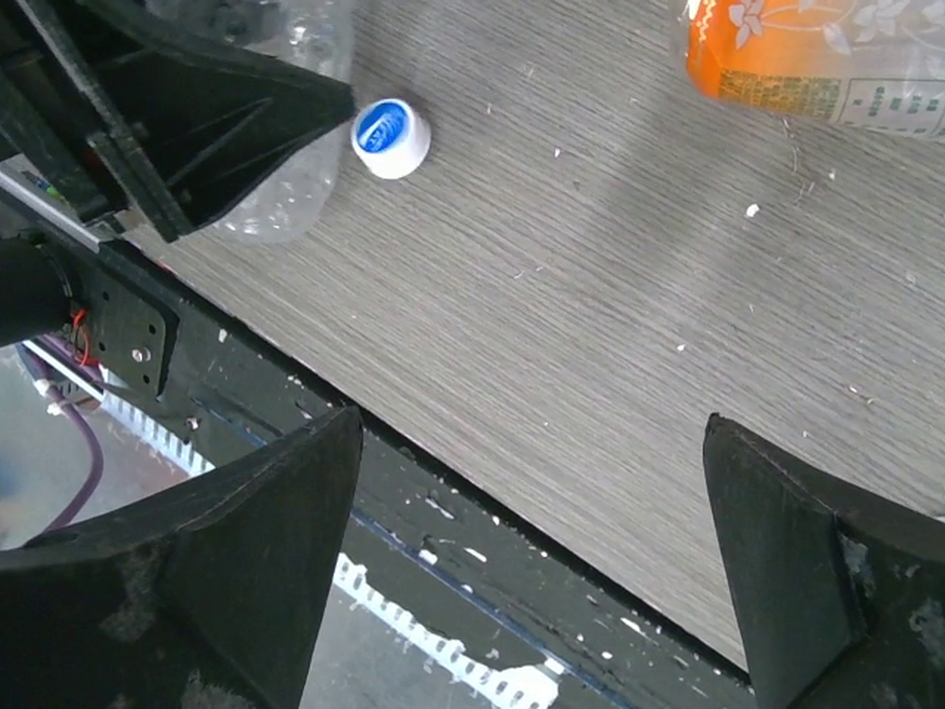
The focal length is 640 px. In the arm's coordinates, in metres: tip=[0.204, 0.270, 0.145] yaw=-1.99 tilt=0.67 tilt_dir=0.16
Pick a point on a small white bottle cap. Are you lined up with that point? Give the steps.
Small white bottle cap: at (392, 133)
Where the gripper would land if lowered vertically: (664, 301)
Gap right in the image ~ -0.113 m
Gap up in the image ~ 0.065 m
Image right, in the arm's axes = (cos(yaw), sin(yaw)) = (cos(-1.99), sin(-1.99)) = (-0.407, -0.913)
Image up, in the arm's axes = (-sin(yaw), cos(yaw)) = (0.913, -0.407)
Move = gap right * image right + gap up * image up = -0.113 * (-0.407, -0.913) + 0.065 * (0.913, -0.407) = (0.105, 0.077) m
Goal = tip + move = (0.204, 0.270) + (0.105, 0.077) = (0.309, 0.347) m
Length of the move = sqrt(0.105**2 + 0.077**2) = 0.130 m
Lined up (within 0.02 m)? 0.130 >= 0.02, so no
